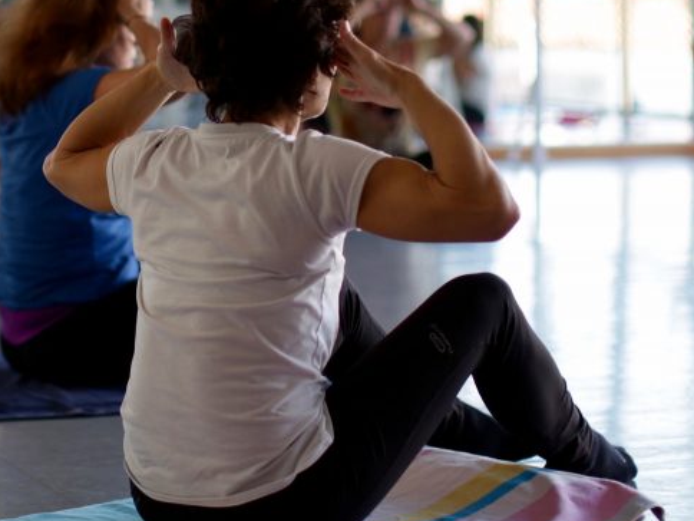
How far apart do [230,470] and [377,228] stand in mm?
360

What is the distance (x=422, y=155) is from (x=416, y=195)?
4516mm

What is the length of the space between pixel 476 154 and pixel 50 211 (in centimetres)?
156

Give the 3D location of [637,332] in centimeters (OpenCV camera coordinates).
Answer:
(66, 16, 413)

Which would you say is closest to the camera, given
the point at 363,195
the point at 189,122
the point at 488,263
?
the point at 363,195

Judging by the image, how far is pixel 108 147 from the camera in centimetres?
239

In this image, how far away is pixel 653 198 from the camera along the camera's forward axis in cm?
711

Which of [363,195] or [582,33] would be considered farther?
[582,33]

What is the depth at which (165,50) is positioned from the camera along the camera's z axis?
224 centimetres

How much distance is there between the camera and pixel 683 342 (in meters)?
4.00

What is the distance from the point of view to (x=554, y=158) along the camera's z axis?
29.3 ft

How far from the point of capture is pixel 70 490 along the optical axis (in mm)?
2718

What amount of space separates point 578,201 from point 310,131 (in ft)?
16.2

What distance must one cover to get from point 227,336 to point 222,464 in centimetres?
16

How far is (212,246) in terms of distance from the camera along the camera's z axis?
214 centimetres

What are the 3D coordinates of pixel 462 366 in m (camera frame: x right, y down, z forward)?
(0.15, 0.14, 2.31)

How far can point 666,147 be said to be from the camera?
9.12 meters

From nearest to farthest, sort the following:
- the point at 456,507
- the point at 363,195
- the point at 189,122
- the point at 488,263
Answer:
the point at 363,195, the point at 456,507, the point at 488,263, the point at 189,122

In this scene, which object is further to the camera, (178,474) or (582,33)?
(582,33)

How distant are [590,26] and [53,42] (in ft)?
29.6

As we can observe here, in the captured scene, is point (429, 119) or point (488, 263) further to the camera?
point (488, 263)

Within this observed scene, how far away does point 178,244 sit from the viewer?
217 centimetres

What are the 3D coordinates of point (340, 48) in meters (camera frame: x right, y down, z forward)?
(-0.01, -0.25, 2.14)
